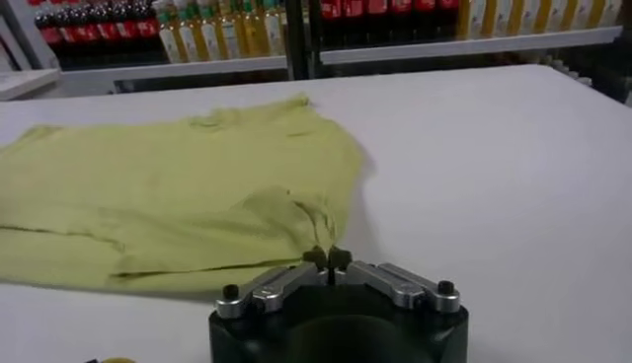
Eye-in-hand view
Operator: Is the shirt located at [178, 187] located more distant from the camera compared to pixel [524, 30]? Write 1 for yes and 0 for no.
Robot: 0
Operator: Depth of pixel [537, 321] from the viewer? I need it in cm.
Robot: 20.5 cm.
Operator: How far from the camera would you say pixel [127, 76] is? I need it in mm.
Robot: 1168 mm.
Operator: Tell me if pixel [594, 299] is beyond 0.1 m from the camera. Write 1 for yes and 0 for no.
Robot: 1
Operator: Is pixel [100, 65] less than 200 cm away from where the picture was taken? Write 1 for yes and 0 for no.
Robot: 1
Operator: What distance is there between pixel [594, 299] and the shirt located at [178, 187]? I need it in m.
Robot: 0.375 m.
